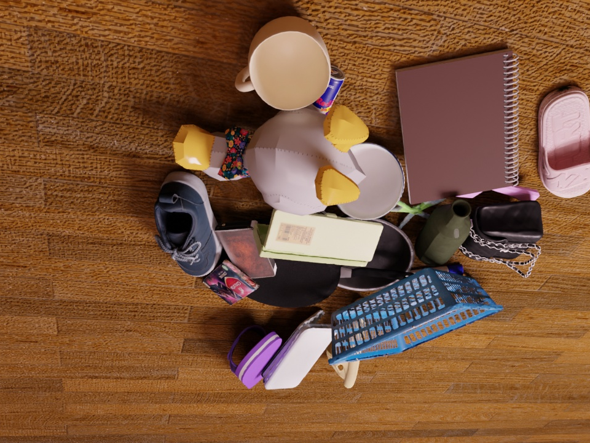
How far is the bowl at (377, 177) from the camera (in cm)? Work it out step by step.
Endpoints: (371, 143), (371, 220)
Real size: about 12.0 cm
Apparent size = 220 - 143 = 77 px
Focal length: about 560 px
Depth = focal length * real size / apparent size = 560 * 12.0 / 77 = 87.3 cm
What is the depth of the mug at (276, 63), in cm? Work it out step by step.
Endpoints: (235, 79), (329, 79)
Real size: about 11.6 cm
Apparent size = 329 - 235 = 94 px
Depth = focal length * real size / apparent size = 560 * 11.6 / 94 = 69.1 cm
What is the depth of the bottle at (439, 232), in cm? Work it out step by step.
Endpoints: (467, 201), (422, 262)
Real size: about 12.8 cm
Apparent size = sqrt((467 - 422)^2 + (262 - 201)^2) = 76 px
Depth = focal length * real size / apparent size = 560 * 12.8 / 76 = 94.3 cm
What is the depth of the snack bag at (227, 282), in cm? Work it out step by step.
Endpoints: (214, 269), (246, 296)
Real size: about 7.6 cm
Apparent size = sqrt((246 - 214)^2 + (296 - 269)^2) = 42 px
Depth = focal length * real size / apparent size = 560 * 7.6 / 42 = 101.3 cm
